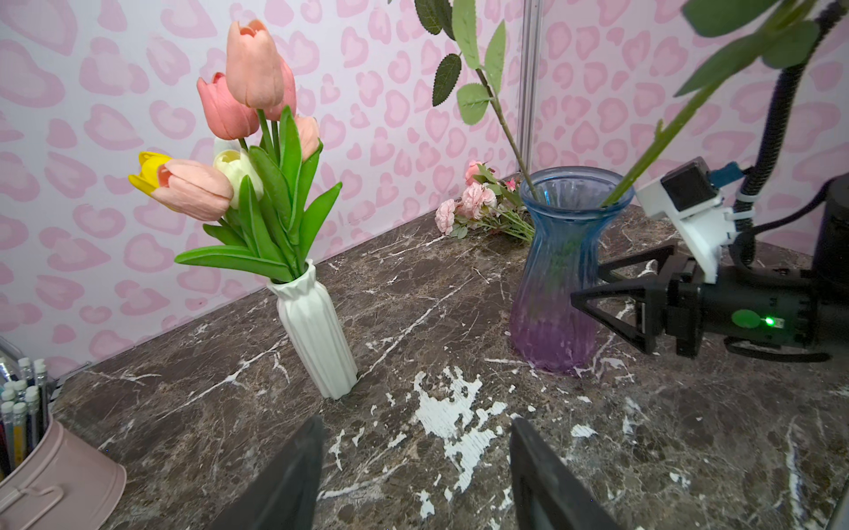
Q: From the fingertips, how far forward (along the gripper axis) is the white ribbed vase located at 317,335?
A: Around 20.0 centimeters forward.
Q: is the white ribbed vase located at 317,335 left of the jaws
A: yes
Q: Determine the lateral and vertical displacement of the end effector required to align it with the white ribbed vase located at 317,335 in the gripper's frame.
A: It's 10.8 centimeters left and 12.7 centimeters down.
